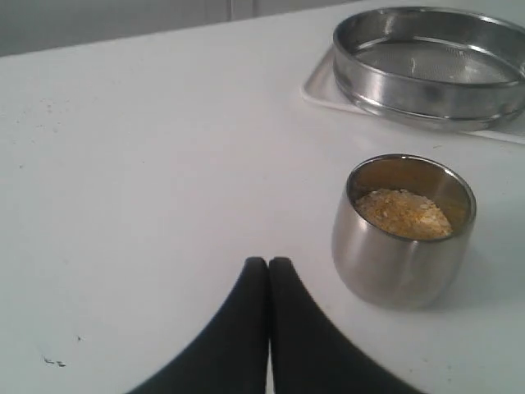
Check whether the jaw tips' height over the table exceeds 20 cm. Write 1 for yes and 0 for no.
0
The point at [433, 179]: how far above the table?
6.7 cm
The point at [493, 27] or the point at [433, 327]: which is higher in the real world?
the point at [493, 27]
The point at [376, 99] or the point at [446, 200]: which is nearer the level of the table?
the point at [376, 99]
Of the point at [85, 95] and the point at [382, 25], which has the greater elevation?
the point at [382, 25]
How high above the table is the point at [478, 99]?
4.9 cm
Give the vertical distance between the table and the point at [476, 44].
2.0 cm
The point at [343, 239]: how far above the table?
5.3 cm
